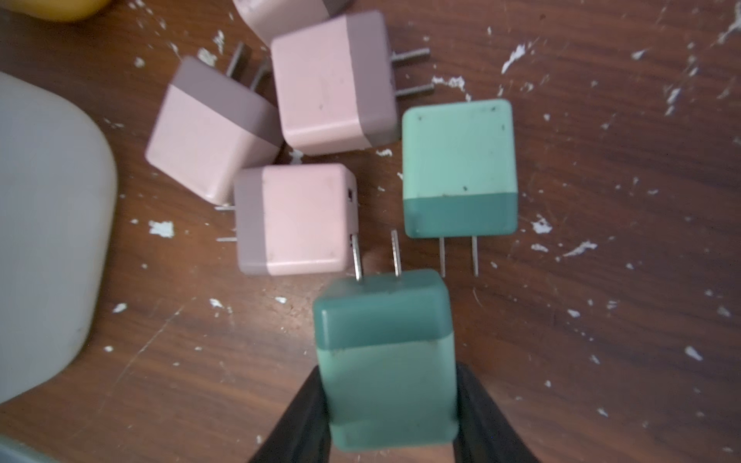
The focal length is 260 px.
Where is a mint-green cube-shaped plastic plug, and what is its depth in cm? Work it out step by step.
Location: (459, 137)
Edges: (403, 171), (515, 166)
Apparent size = √((515 − 403)² + (171 − 166)²) = 112 px
True size ≈ 4.2 cm
Distance = focal length × true size ÷ apparent size = 260 × 4.2 ÷ 112 = 9.8 cm
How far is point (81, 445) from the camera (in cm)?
14.8
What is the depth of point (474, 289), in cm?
12.4
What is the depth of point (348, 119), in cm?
10.5
